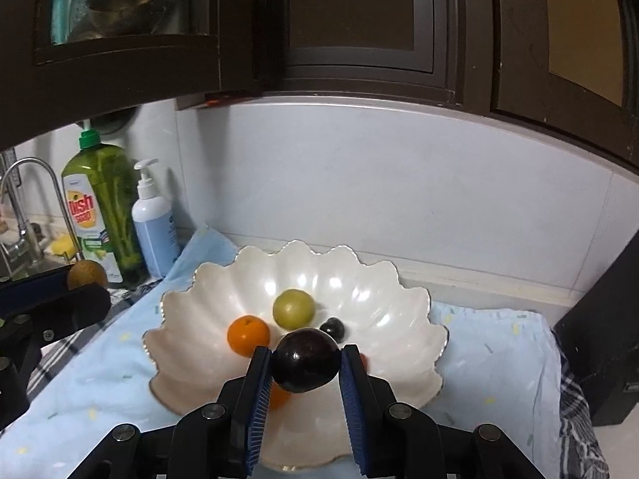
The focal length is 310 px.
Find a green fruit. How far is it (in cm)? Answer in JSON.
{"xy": [293, 308], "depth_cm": 32.2}
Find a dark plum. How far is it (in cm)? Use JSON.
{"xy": [304, 360], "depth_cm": 11.0}
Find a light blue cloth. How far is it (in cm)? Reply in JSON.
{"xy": [489, 376], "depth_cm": 27.5}
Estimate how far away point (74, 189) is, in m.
0.32
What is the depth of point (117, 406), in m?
0.25
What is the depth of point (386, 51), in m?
0.36
